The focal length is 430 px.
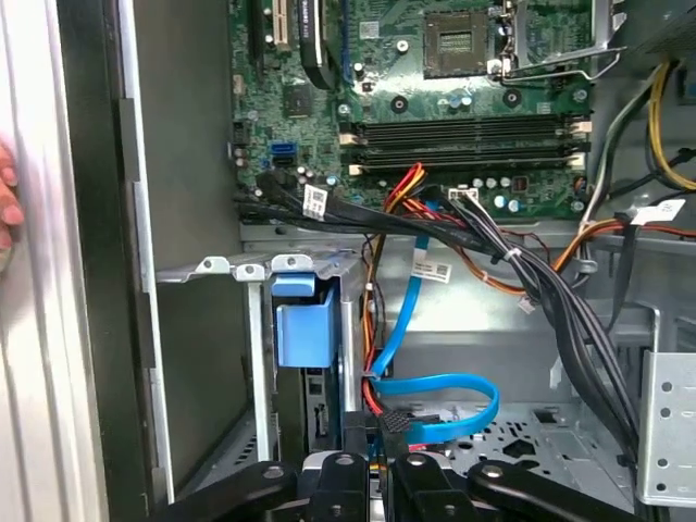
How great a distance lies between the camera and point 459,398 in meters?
0.331

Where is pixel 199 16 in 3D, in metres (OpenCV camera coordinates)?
(-0.089, -0.152, 0.261)

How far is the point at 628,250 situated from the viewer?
22.1cm

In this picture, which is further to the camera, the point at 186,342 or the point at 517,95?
the point at 517,95

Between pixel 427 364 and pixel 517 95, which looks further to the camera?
pixel 427 364

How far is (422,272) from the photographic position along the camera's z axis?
0.270m

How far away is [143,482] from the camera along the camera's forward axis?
0.584ft

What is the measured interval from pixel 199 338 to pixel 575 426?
266 mm

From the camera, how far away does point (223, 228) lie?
11.63 inches

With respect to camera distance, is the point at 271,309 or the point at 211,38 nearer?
the point at 271,309

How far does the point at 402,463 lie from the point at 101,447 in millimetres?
136

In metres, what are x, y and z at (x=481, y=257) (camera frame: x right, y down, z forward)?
(0.097, -0.006, 0.310)

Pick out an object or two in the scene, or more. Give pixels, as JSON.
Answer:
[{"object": "flat blue cable", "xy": [444, 431]}]

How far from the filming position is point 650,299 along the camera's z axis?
21.6 centimetres

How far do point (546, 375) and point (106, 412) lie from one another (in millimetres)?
289

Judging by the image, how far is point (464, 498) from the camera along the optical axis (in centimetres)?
9.1

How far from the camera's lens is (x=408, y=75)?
29.4 cm

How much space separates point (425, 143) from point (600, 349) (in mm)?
164
